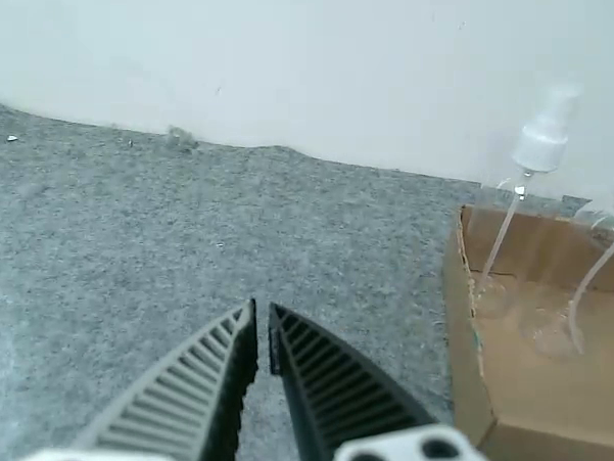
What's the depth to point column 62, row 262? ~38.1 centimetres.
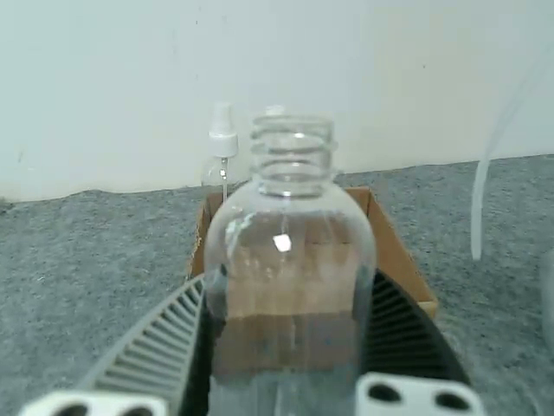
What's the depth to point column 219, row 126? ~32.7 centimetres.
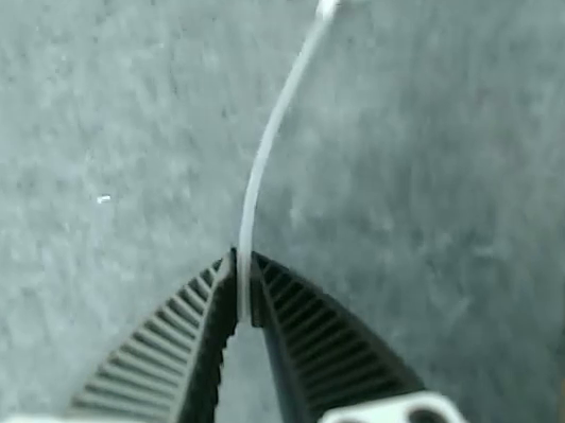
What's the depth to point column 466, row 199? ~15.0 centimetres.
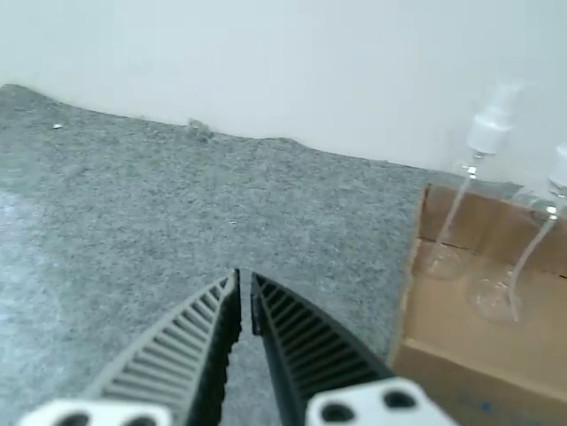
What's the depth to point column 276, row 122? ~57.7 centimetres.
